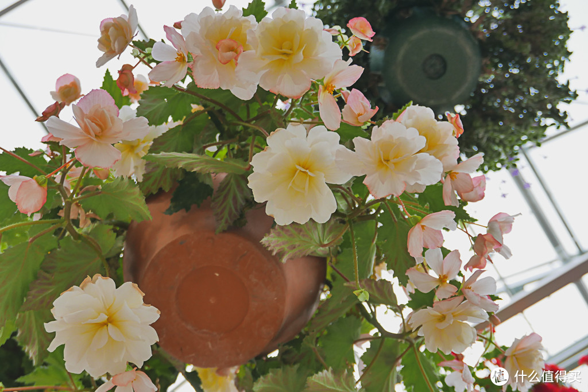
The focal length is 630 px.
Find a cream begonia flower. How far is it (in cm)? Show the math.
Location: (102, 326)
Edges: (45, 325), (154, 329)
Apparent size = sqrt((154 - 45)^2 + (329 - 325)^2) = 109 px
Real size ≈ 10.6 cm
Distance from the camera = focal length * real size / apparent size = 630 * 10.6 / 109 = 61.3 cm
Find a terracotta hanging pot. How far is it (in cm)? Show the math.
Location: (219, 284)
Edges: (127, 241), (303, 324)
Apparent size = sqrt((303 - 127)^2 + (324 - 241)^2) = 195 px
Real size ≈ 22.7 cm
Distance from the camera = focal length * real size / apparent size = 630 * 22.7 / 195 = 73.3 cm
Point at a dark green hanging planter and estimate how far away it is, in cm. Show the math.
Location: (426, 61)
Edges: (371, 48), (479, 73)
Apparent size = sqrt((479 - 371)^2 + (73 - 48)^2) = 111 px
Real size ≈ 23.6 cm
Distance from the camera = focal length * real size / apparent size = 630 * 23.6 / 111 = 133.9 cm
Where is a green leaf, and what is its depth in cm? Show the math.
Location: (199, 163)
Edges: (145, 156), (245, 167)
Apparent size = sqrt((245 - 145)^2 + (167 - 156)^2) = 101 px
Real size ≈ 10.5 cm
Distance from the camera = focal length * real size / apparent size = 630 * 10.5 / 101 = 65.5 cm
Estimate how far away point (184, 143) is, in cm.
78.6
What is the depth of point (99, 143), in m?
0.642
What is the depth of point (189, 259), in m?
0.725
